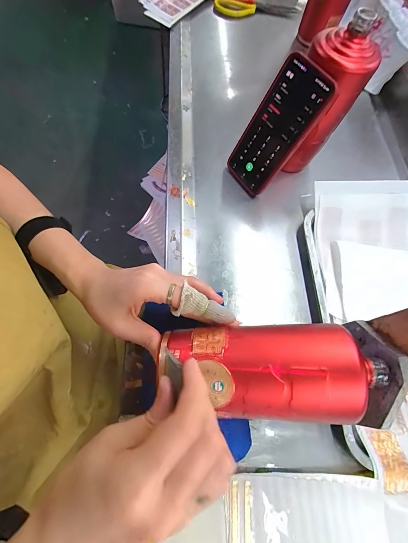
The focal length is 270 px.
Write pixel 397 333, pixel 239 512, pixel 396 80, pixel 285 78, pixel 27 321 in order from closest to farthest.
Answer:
pixel 27 321
pixel 397 333
pixel 239 512
pixel 285 78
pixel 396 80

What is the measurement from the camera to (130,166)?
4.428 ft

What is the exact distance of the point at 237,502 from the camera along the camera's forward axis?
11.11 inches

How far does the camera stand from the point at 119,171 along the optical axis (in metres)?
1.34

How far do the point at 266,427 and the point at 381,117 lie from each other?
658mm

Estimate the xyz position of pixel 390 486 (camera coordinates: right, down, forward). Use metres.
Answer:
(0.199, 0.233, 0.302)

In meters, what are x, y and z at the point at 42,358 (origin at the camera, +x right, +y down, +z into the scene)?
(-0.135, 0.072, 0.214)

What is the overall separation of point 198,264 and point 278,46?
0.66m

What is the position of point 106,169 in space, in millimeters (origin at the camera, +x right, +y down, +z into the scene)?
(-502, -515, 1354)

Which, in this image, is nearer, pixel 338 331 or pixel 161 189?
pixel 338 331

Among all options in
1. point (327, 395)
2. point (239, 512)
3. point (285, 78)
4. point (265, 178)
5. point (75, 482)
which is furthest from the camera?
point (265, 178)

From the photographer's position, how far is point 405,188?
0.44 m

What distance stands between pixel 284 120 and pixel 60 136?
1.46 metres

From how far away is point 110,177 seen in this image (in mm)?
1351

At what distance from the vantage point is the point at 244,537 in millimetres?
274

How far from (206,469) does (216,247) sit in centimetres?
29.6

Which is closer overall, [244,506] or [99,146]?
[244,506]

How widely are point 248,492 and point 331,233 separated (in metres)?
0.36

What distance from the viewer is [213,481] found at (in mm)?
156

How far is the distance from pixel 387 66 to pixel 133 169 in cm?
104.9

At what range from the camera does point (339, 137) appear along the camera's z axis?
53.1cm

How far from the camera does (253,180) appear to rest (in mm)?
443

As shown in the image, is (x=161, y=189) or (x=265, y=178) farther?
(x=161, y=189)
